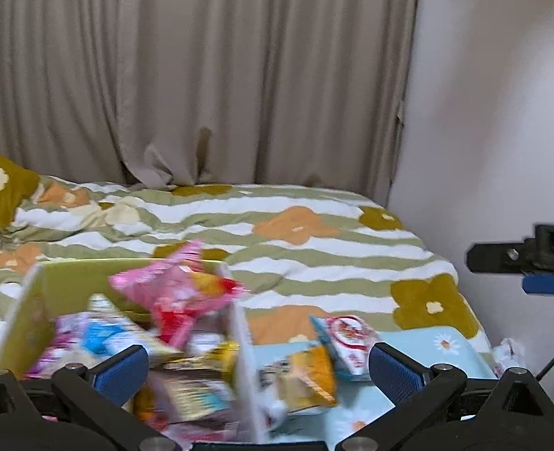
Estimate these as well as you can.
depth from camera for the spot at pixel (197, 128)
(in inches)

50.1

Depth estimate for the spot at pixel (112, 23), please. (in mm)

1014

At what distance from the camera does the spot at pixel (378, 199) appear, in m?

1.620

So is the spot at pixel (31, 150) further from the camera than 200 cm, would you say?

no

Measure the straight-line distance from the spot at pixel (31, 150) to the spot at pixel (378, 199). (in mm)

1613

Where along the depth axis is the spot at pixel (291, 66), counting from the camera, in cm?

132.7

